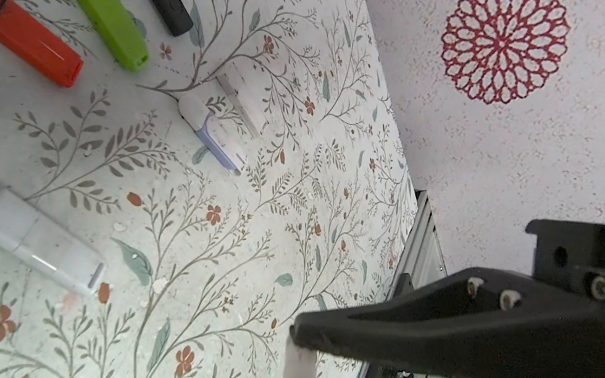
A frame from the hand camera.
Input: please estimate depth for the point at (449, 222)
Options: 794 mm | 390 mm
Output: 794 mm
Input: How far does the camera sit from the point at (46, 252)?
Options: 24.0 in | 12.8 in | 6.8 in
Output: 6.8 in
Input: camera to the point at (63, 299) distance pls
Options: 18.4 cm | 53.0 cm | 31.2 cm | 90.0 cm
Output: 18.4 cm
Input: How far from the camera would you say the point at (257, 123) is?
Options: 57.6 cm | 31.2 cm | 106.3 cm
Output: 31.2 cm
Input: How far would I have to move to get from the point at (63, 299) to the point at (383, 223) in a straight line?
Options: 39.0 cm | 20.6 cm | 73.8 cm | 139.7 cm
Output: 39.0 cm
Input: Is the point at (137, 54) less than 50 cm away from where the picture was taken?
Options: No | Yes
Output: Yes
